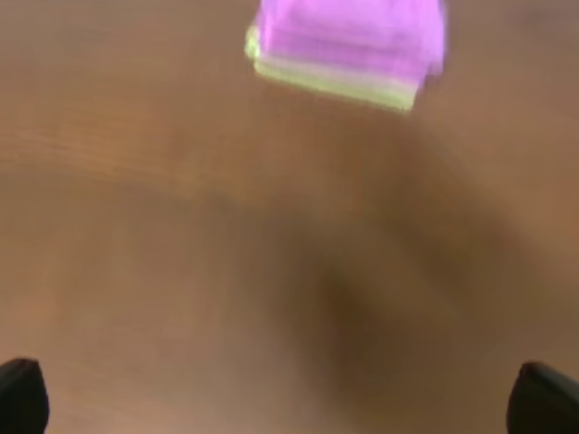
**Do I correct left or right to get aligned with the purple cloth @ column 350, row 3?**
right

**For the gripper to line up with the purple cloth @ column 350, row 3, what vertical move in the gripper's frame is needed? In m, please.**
0.036 meters up

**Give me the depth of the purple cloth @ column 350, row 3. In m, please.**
0.459 meters

